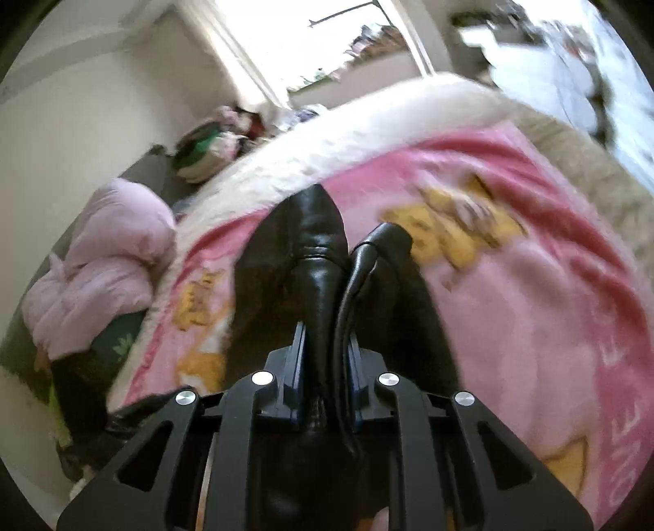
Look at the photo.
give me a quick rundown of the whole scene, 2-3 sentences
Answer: The gripper is holding a shiny black item over a bed covered with a pink blanket that has yellow cartoon bears on it. A puffy light pink bundle sits to the left, with more fabric piled up near a bright window. Other stuff is stacked in the background at the top right.
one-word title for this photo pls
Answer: Bedroom
Camera-wise, the surface at (263, 306) or the blanket at (531, 294), which is closer? Return JSON.
Answer: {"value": "surface at (263, 306)"}
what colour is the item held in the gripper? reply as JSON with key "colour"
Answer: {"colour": "black"}
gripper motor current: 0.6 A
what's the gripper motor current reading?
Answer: The gripper motor current is 0.6 A.
